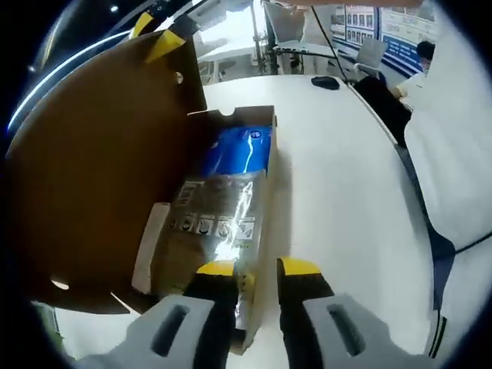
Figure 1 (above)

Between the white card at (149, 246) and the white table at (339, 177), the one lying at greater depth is the white table.
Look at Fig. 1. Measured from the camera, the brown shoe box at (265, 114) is 0.235 meters away.
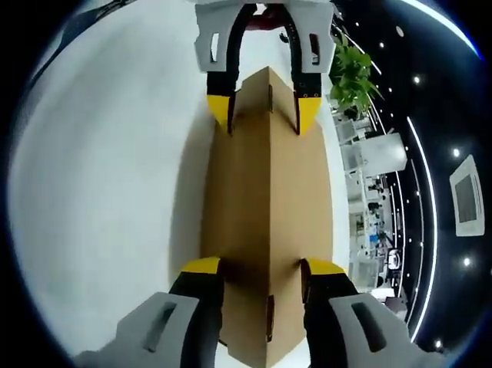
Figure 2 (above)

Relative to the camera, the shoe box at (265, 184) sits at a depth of 0.109 meters.
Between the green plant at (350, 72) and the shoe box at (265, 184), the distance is 0.623 meters.
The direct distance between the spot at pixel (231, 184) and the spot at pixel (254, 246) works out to 0.057 meters.
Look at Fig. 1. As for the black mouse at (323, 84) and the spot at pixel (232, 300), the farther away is the black mouse at (323, 84).
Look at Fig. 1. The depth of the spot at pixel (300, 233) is 0.197 meters.
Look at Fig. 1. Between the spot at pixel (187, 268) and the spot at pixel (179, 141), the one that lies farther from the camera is the spot at pixel (179, 141).
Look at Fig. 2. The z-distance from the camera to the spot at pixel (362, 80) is 0.423 meters.
